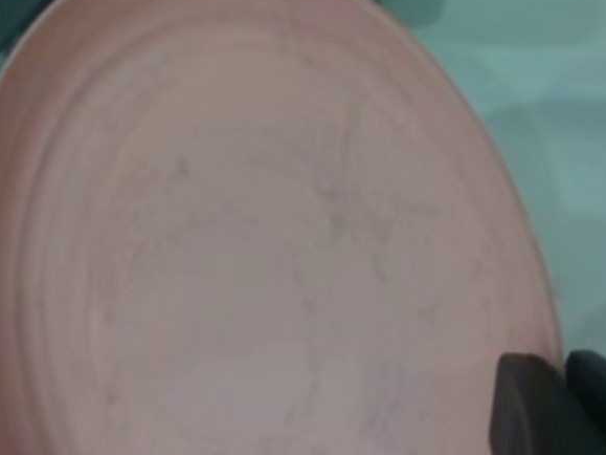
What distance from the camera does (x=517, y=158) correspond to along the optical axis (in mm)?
269

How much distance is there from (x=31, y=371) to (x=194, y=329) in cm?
6.7

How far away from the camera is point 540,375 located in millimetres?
113

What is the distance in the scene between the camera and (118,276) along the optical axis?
194 mm

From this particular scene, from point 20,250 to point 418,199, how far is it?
132 mm

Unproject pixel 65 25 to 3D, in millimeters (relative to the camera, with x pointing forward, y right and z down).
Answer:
(184, -68, -58)

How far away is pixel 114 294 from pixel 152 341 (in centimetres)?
2.0

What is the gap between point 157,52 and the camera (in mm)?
183

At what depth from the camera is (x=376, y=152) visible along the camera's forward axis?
0.518 feet

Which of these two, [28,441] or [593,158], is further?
[593,158]

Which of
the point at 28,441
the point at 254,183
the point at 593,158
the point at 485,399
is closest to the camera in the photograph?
the point at 485,399

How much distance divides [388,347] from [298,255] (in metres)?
0.033

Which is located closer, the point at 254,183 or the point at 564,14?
the point at 254,183

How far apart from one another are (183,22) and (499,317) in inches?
4.46

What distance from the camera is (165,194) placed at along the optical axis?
187 mm

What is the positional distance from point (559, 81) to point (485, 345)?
0.155m

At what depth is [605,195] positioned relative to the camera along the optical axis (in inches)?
9.36

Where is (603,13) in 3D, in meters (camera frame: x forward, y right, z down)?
(0.250, 0.115, -0.082)

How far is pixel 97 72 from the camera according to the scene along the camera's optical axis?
0.190 m

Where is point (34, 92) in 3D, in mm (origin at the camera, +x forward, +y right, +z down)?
(194, -81, -41)

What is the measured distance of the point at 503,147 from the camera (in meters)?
0.275

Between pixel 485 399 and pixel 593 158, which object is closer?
pixel 485 399

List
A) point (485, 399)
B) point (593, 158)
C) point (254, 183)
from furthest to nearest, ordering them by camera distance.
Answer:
point (593, 158), point (254, 183), point (485, 399)
